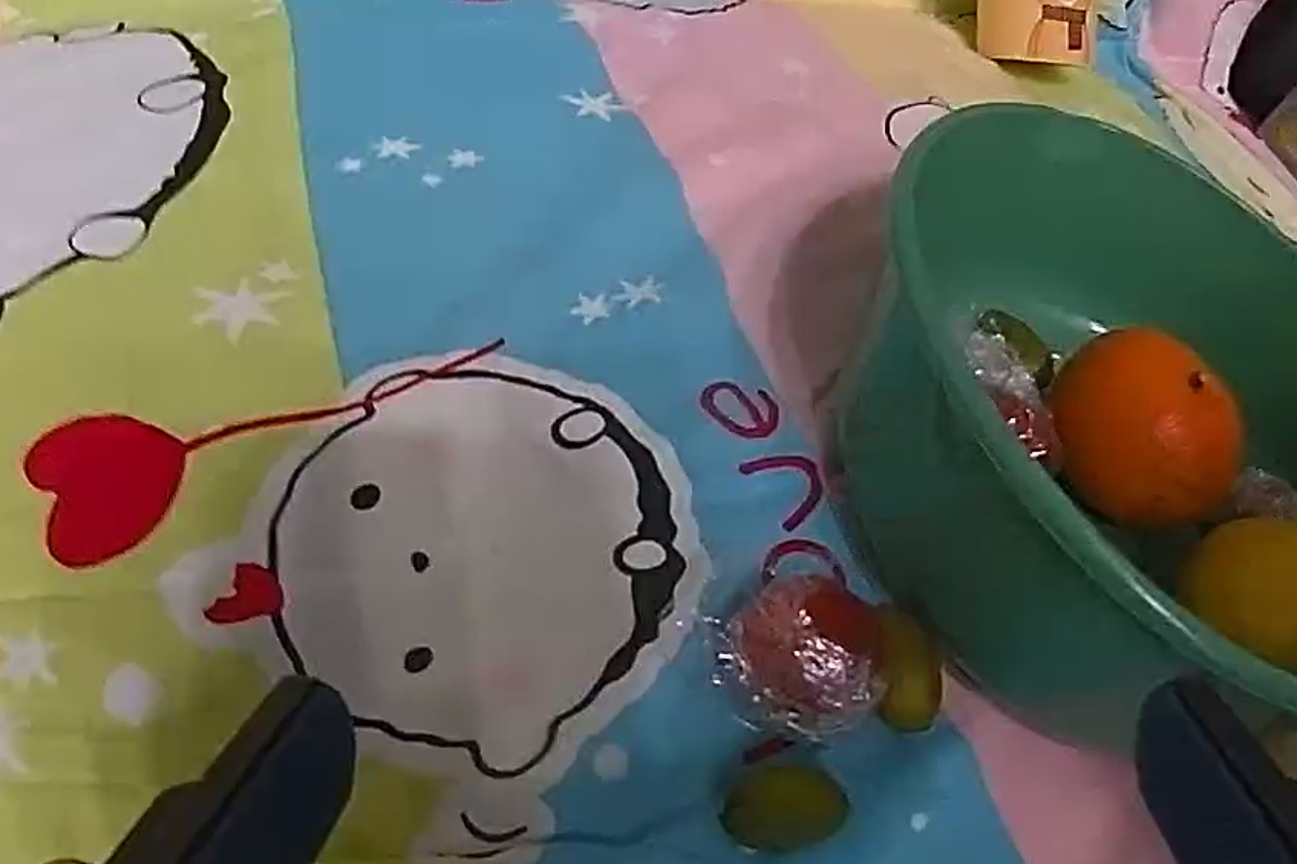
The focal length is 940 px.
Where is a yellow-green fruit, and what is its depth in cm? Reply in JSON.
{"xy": [910, 664], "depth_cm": 21.1}
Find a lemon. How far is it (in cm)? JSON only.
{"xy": [1259, 581], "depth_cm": 22.9}
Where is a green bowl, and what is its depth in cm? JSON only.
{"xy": [1046, 215], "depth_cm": 29.8}
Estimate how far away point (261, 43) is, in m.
0.29
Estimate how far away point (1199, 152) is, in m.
0.56
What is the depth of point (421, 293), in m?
0.24
